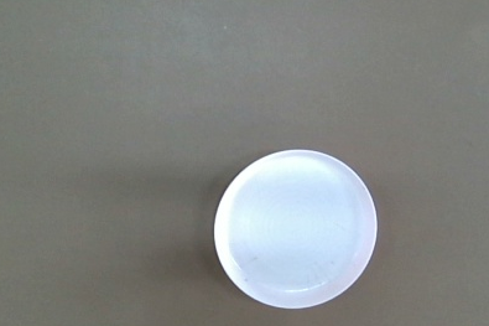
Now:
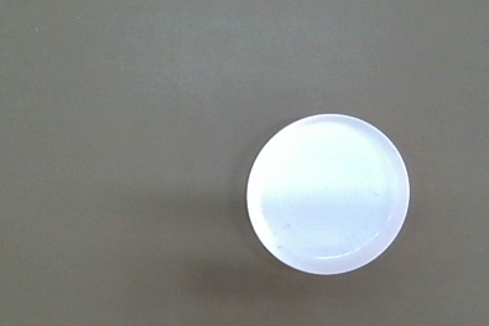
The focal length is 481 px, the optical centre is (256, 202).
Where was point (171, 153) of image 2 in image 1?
[137, 183]
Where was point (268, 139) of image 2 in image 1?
[236, 173]
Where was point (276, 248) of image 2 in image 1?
[243, 281]
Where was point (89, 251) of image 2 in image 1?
[49, 281]
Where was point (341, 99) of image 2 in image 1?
[311, 134]
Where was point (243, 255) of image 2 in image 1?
[209, 287]
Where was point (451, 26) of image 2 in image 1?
[422, 65]
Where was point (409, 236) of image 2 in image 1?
[375, 270]
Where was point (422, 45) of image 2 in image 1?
[394, 82]
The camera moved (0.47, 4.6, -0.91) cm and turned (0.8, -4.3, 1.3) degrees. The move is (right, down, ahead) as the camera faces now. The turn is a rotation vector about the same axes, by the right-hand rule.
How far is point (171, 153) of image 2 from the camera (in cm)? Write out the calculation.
Same point in image 1: (137, 183)
Lens distortion: small
Corrected for the turn = (137, 183) rotated by (-0.8, 4.3, -1.3) degrees = (174, 192)
Shift in y = 192 - 153 = 39 px
Pixels from centre = 192 - 202 = -10 px
Depth = (focal length * move down - pixels from centre * move ahead) / shift = (481 * 4.6 - (-10) * (-0.91)) / 39 = (2212.6 - 9.1) / 39 = 2203.5 / 39 = 56.5 cm
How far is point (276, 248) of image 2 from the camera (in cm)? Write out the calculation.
Same point in image 1: (243, 281)
Lens distortion: small
Corrected for the turn = (243, 281) rotated by (-0.8, 4.3, -1.3) degrees = (281, 288)
Shift in y = 288 - 248 = 40 px
Pixels from centre = 288 - 202 = 86 px
Depth = (focal length * move down - pixels from centre * move ahead) / shift = (481 * 4.6 - 86 * (-0.91)) / 40 = (2212.6 - (-78.26)) / 40 = 2290.86 / 40 = 57.3 cm
